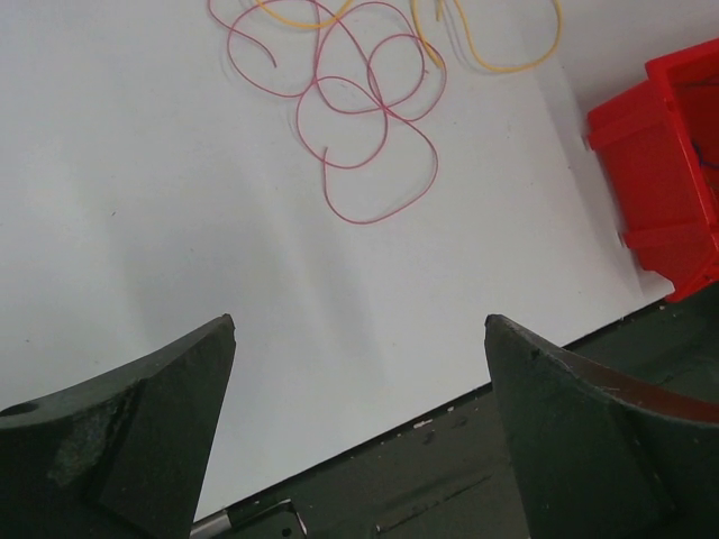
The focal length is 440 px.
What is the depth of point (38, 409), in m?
0.074
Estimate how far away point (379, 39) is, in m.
0.343
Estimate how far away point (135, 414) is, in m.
0.085
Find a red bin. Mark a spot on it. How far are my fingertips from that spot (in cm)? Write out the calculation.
Where the fingertips would meet: pixel (357, 325), depth ≈ 14.9 cm
Red bin: pixel (655, 135), depth ≈ 31.7 cm
Ahead = object depth - fingertip depth = 31.7 - 14.9 = 16.8 cm
Right of the fingertips ≈ 21.5 cm
Down from the fingertips ≈ -11.8 cm
Total distance = √(ahead² + right² + down²) = √(16.8² + 21.5² + (-11.8)²) = 29.7 cm
